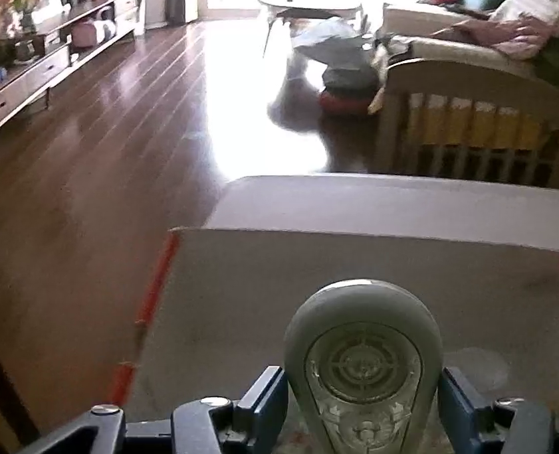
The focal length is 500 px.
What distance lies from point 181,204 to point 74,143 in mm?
874

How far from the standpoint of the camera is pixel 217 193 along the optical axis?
204.1 cm

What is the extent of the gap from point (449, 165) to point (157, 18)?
352.6 centimetres

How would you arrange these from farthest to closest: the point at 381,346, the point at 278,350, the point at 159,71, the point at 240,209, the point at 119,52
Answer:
the point at 119,52
the point at 159,71
the point at 240,209
the point at 278,350
the point at 381,346

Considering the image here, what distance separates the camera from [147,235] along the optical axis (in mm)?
1811

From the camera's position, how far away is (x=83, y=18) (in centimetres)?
316.1

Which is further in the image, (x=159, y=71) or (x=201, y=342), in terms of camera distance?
(x=159, y=71)

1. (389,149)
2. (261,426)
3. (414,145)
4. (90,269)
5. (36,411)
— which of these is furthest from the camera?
(414,145)

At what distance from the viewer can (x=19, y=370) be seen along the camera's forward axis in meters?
1.286

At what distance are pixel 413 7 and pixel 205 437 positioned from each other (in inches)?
106.92

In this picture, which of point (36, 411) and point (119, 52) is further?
point (119, 52)

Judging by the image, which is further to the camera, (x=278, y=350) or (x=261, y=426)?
(x=278, y=350)

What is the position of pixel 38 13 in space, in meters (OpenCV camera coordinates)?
(-1.571, -1.347, 2.704)

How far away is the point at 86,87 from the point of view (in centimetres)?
309.1

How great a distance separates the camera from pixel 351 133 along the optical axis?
248.2 centimetres

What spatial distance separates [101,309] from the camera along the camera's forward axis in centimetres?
150.2

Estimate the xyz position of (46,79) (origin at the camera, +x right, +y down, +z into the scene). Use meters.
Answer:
(-1.385, -0.866, 2.624)

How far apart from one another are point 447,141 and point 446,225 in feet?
4.788

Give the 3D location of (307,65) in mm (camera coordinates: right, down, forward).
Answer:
(161, -1078, 3220)

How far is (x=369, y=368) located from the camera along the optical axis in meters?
0.152

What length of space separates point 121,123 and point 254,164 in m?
0.877

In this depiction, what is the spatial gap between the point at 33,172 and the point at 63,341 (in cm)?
112.4

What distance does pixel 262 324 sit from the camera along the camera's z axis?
370 mm
